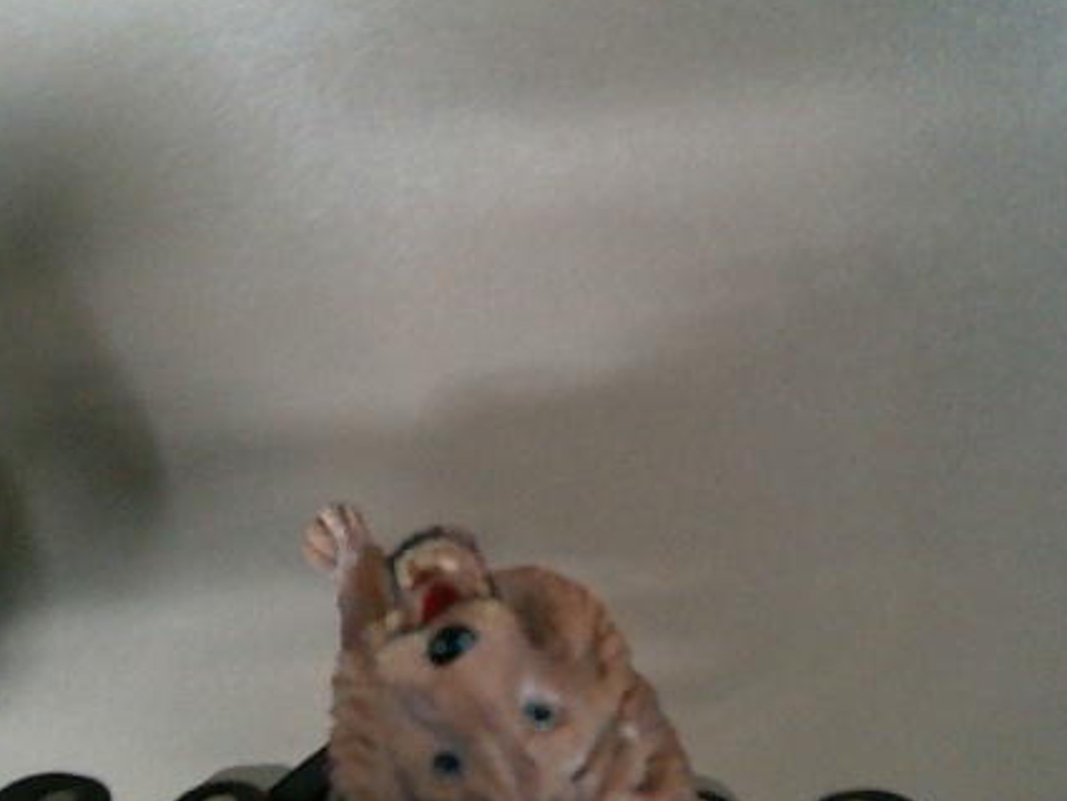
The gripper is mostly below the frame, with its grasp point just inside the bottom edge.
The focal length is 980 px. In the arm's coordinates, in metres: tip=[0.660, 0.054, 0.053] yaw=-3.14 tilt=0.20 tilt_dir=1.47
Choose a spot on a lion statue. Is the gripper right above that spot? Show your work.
Lion statue: at (483, 757)
Where the gripper would land: (501, 607)
Offset right in the image ≈ 0.006 m
Offset up in the image ≈ 0.042 m (measured parallel to the ground, though from here the point appears below the landing spot)
Image right, in the arm's axes = (cos(yaw), sin(yaw)) = (cos(-3.14), sin(-3.14)) = (-1.000, -0.002)
Image up, in the arm's axes = (-sin(yaw), cos(yaw)) = (0.002, -1.000)
Move = offset right · image right + offset up · image up = 0.006 · (-1.000, -0.002) + 0.042 · (0.002, -1.000) = (-0.006, -0.042) m
Target = tip + move = (0.660, 0.054) + (-0.006, -0.042) = (0.654, 0.012) m
Length of the move = √((-0.006)² + (-0.042)²) = 0.042 m
Lined up (within 0.02 m)? 0.042 ≥ 0.02, so no
